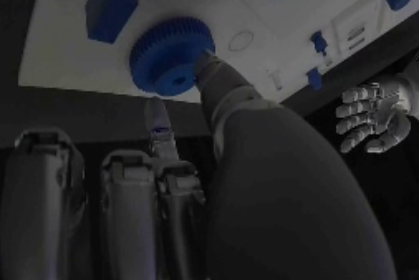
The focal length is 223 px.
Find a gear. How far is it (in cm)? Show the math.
Position in the image: (171, 55)
Edges: (146, 91), (192, 16)
Apparent size = √((192 − 146)² + (91 − 16)²) = 88 px
Actual size ≈ 5.3 cm
Depth = focal length × actual size ÷ apparent size = 223 × 5.3 ÷ 88 = 13.4 cm
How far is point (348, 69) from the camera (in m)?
0.402
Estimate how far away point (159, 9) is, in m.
0.117
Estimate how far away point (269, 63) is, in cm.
24.1
